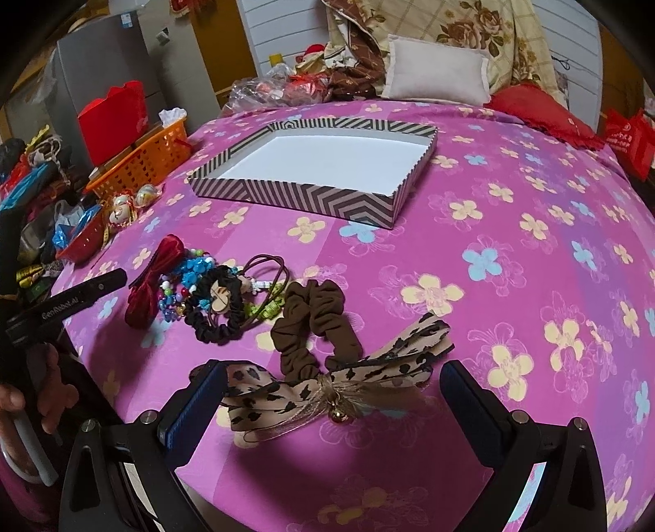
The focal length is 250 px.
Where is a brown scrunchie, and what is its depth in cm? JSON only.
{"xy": [315, 323], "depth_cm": 15.4}
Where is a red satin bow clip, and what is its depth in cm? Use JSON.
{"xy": [150, 287], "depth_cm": 21.2}
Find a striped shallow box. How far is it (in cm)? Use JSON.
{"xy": [360, 205], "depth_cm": 21.8}
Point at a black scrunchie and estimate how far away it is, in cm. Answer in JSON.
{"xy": [213, 323], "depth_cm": 18.7}
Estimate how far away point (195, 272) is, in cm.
20.1
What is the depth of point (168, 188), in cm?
42.4
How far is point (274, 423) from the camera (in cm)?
12.2
